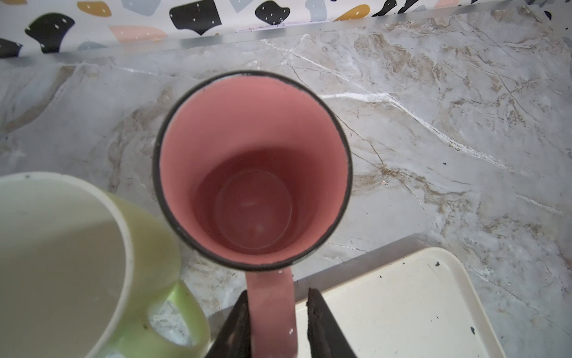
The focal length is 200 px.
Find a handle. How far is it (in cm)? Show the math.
Pixel: (269, 286)
Edge pixels: (250, 315), (295, 312)
Size in pixels = sqrt((295 - 250)**2 + (315 - 312)**2) = 45 px
Actual size ~ 1.8 cm
Depth = focal length * actual size / size in pixels = 200 * 1.8 / 45 = 8.0 cm
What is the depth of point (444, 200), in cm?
23.7
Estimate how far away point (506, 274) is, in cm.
22.4
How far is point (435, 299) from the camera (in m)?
0.202
